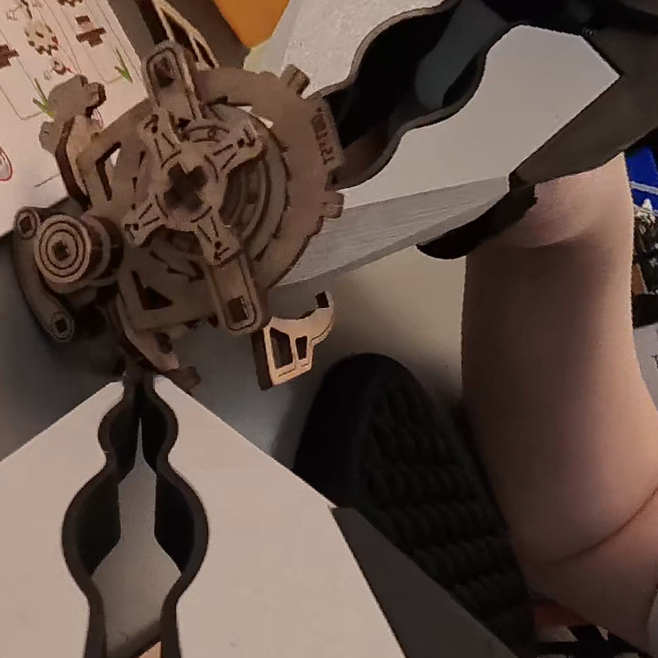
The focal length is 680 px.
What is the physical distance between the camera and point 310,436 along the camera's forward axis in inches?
9.17

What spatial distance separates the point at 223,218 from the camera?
127 mm

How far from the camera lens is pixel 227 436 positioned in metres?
0.11

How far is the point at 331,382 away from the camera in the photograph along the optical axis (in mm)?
256

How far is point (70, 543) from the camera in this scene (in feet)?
0.27

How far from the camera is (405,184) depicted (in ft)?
0.52

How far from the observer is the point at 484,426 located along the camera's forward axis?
1.247ft

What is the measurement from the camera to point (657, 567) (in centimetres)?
38.8
